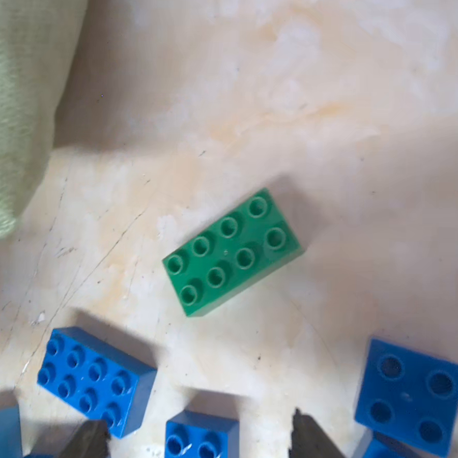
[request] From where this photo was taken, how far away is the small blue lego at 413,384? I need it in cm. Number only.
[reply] 13.0
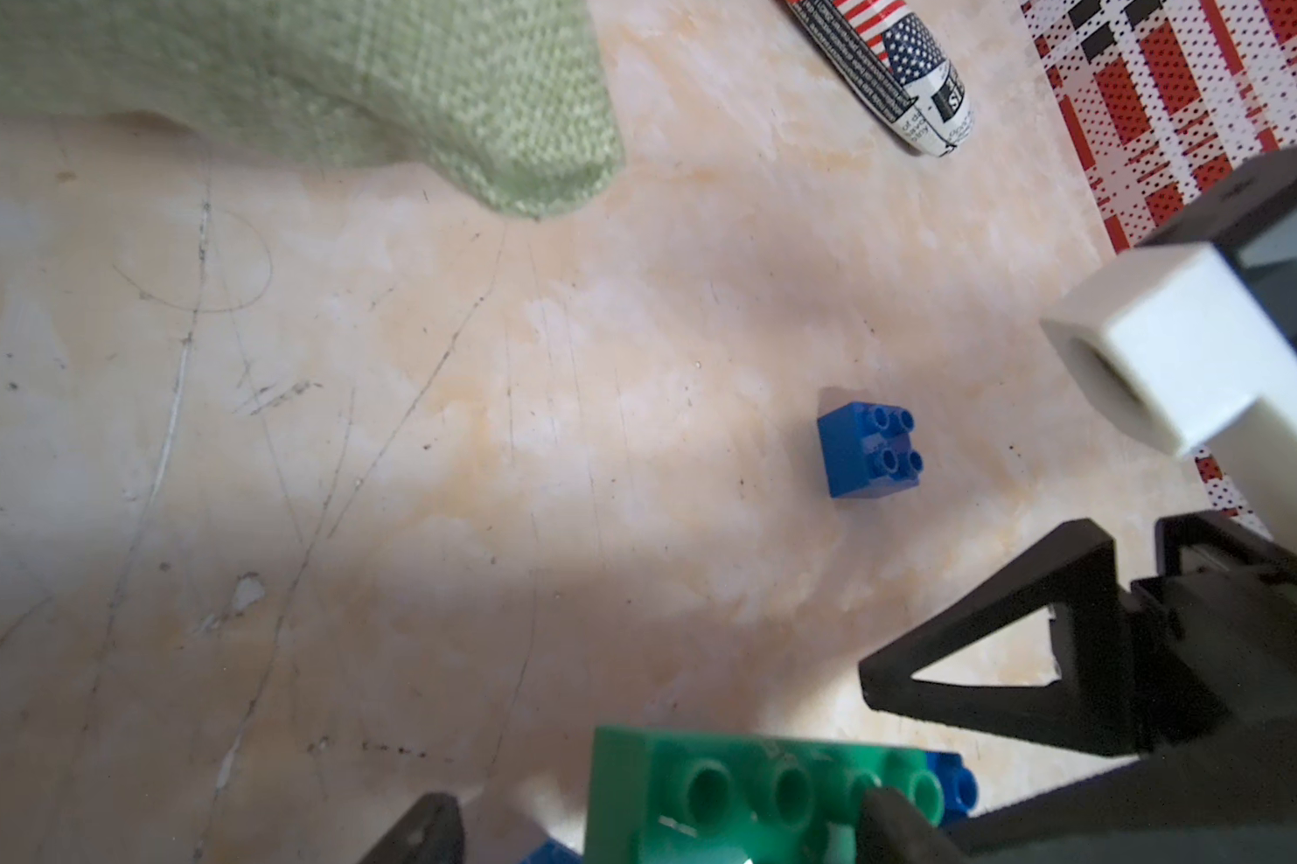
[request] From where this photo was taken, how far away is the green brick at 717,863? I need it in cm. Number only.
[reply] 8.4
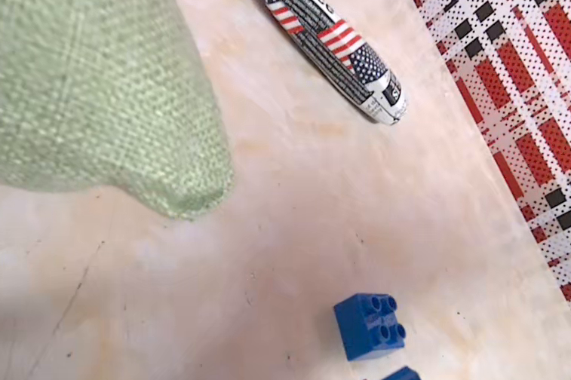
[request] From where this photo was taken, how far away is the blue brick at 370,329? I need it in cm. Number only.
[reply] 28.1
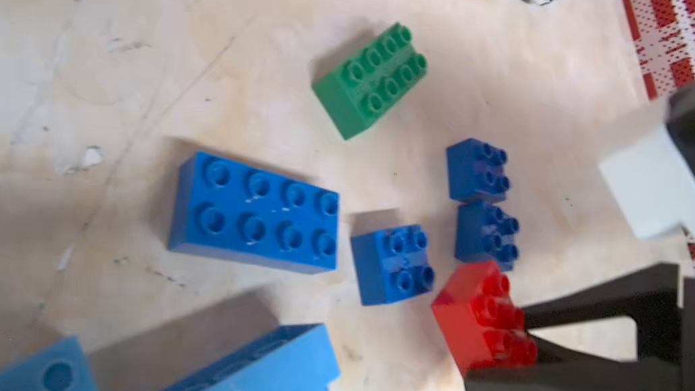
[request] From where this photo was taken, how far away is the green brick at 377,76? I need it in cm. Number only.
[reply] 23.2
